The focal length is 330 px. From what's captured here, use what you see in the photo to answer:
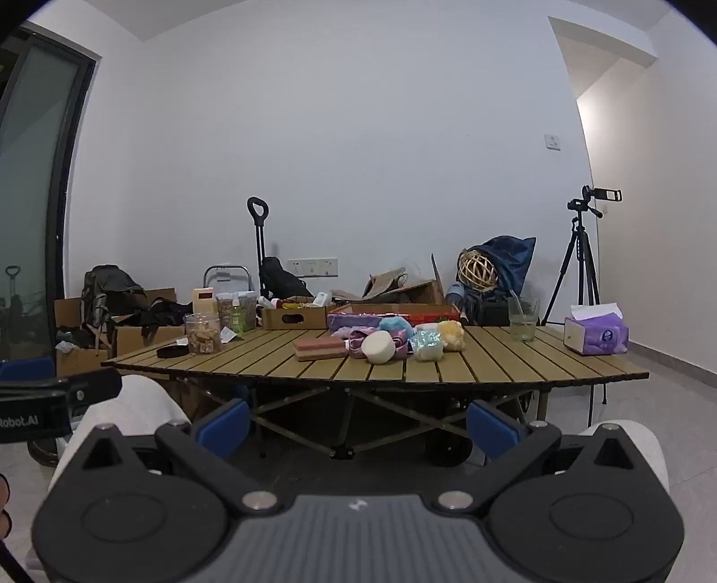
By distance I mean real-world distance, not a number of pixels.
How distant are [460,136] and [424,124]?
0.623ft

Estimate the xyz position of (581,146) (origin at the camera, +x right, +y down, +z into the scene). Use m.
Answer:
(1.223, -0.981, 1.341)

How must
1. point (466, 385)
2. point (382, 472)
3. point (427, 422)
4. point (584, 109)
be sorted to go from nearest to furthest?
point (466, 385) → point (427, 422) → point (382, 472) → point (584, 109)

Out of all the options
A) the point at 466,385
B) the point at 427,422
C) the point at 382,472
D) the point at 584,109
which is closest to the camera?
the point at 466,385

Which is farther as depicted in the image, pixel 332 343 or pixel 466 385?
pixel 332 343

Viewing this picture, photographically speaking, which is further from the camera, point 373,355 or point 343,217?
point 343,217

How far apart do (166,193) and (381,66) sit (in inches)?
56.95

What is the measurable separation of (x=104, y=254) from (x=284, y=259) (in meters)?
1.287

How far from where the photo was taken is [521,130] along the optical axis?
1.384 m

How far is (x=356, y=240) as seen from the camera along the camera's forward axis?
1.586m

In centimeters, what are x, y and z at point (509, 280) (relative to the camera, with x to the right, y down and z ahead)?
(63.3, -18.4, 130.6)

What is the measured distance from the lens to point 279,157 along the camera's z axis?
1.563 m

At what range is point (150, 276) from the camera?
5.708ft

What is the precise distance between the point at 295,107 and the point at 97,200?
139.9 centimetres

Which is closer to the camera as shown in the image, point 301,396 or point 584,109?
point 301,396

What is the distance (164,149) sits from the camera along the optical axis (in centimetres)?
161.4

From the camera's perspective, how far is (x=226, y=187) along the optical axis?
161.8 cm

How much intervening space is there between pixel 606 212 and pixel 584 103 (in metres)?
1.309

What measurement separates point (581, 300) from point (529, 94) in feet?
3.830

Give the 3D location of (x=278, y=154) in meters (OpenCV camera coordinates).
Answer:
(-0.432, -0.895, 1.561)

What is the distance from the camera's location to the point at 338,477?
3.394 ft

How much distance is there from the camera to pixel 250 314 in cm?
106.3

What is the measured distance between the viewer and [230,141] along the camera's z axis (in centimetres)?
157.2
